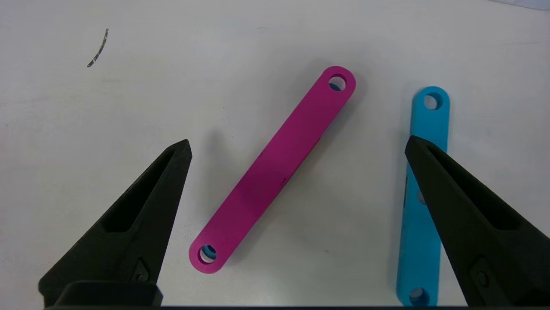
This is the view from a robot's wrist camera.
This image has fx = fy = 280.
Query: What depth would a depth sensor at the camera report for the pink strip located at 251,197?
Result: That's 142 millimetres.
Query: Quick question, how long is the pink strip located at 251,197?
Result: 129 millimetres end to end.
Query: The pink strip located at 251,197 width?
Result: The pink strip located at 251,197: about 19 millimetres.
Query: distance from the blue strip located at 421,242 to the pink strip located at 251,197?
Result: Close to 88 millimetres.
